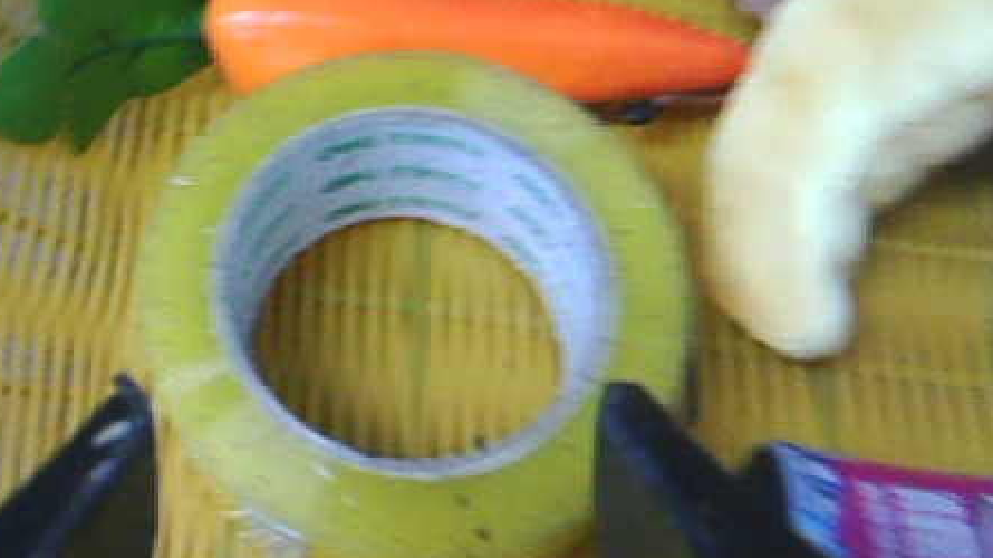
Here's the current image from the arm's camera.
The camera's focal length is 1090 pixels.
**Question:** Does the tape measure less than 220mm from side to side? Write 1 for yes and 0 for no.
**Answer:** 1

